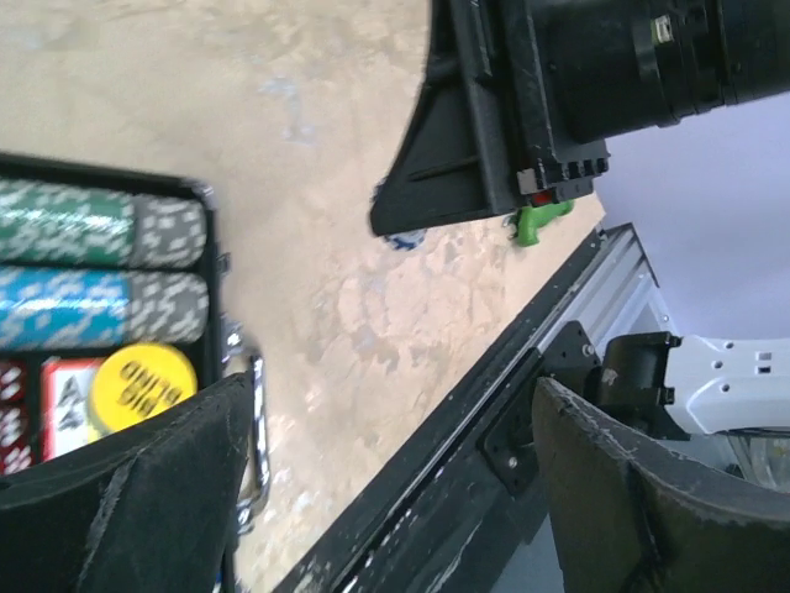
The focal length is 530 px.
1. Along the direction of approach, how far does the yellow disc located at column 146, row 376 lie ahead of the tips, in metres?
0.075
